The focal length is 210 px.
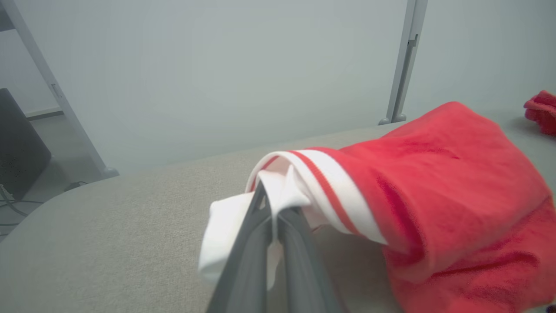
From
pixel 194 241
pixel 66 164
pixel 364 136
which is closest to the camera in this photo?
pixel 194 241

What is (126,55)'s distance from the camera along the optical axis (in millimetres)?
501

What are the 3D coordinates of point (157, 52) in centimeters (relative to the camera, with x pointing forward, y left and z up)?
(51.2, 29.4, 27.8)

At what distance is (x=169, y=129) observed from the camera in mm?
620

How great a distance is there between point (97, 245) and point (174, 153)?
1.514 feet

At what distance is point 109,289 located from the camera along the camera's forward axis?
191 millimetres

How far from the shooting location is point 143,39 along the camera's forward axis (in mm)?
492

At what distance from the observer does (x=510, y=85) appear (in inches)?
31.07

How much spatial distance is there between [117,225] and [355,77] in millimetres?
682

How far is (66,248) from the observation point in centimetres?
24.0

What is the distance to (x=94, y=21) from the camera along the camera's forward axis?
45.2 cm

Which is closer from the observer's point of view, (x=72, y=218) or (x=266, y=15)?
(x=72, y=218)

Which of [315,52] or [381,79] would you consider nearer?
[315,52]

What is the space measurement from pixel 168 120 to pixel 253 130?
245 millimetres

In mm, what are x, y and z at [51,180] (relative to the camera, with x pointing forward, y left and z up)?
(1131, 1253, -80)

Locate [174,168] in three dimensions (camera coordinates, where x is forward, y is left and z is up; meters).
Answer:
(0.380, 0.183, -0.004)

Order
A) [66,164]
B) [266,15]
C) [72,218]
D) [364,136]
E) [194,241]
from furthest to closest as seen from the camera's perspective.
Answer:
[66,164] → [266,15] → [364,136] → [72,218] → [194,241]

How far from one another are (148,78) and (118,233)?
0.443m

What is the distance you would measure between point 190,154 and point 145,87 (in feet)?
0.730

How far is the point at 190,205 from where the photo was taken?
276mm

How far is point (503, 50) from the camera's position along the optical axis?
702 mm

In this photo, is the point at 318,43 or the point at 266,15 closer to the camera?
the point at 266,15

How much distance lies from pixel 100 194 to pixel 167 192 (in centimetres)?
12.4
